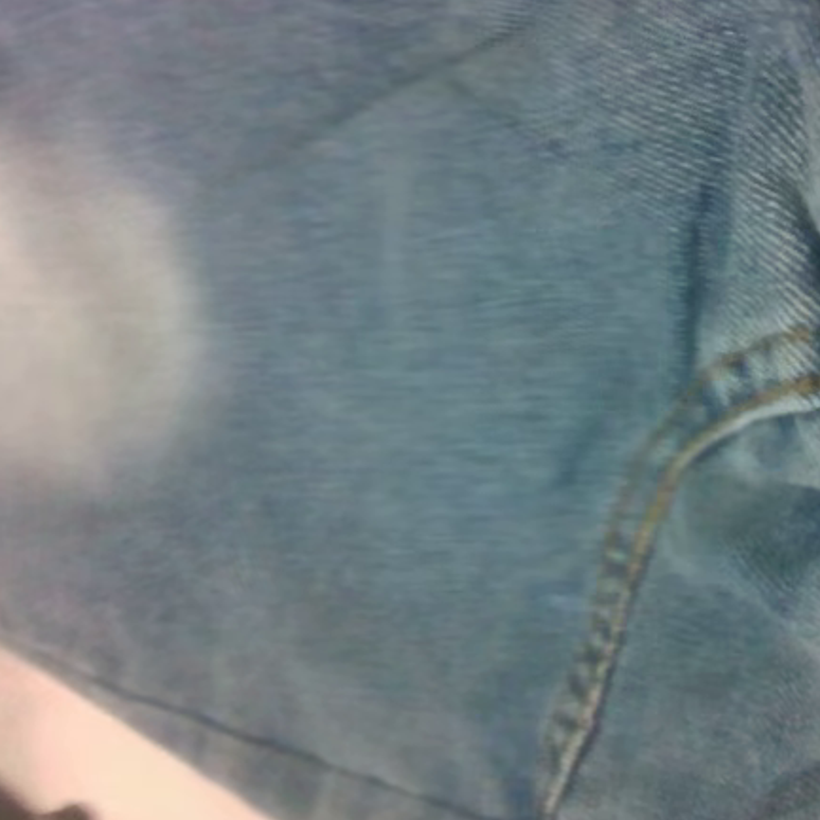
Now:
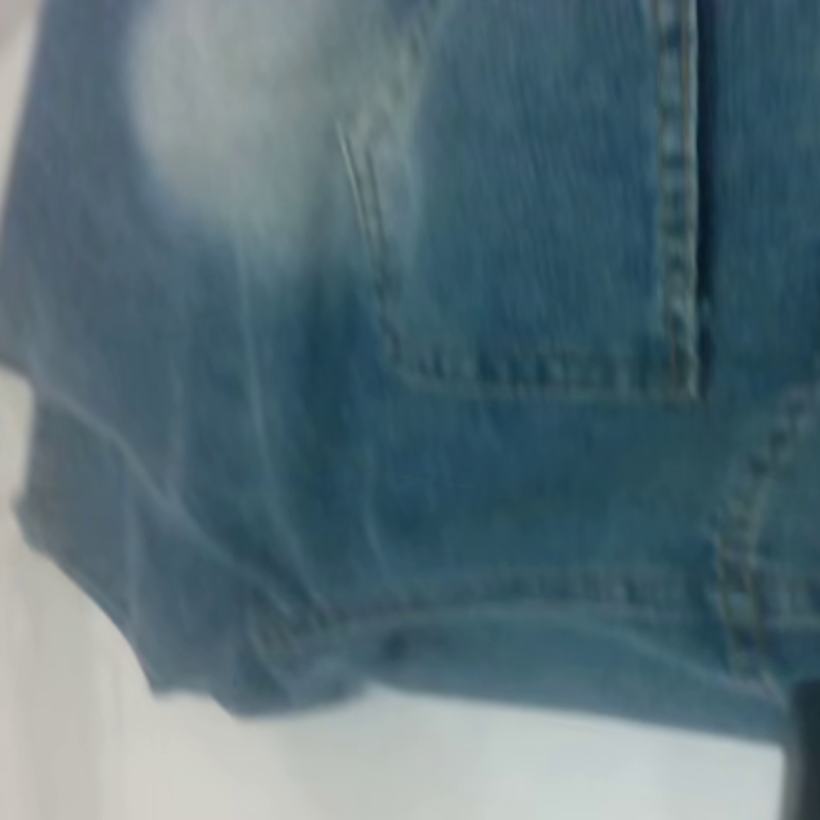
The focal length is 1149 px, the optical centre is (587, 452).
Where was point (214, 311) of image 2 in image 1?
out of view
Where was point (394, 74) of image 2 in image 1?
out of view
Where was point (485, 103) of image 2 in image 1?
out of view
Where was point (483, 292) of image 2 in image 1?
out of view
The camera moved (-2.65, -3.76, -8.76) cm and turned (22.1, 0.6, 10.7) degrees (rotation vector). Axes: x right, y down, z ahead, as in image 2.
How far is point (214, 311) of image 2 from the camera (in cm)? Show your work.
Match in image 1: out of view, so can't triangulate
Estimated depth ≈ 35.8 cm
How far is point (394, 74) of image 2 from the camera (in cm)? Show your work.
Match in image 1: out of view, so can't triangulate
Estimated depth ≈ 29.6 cm
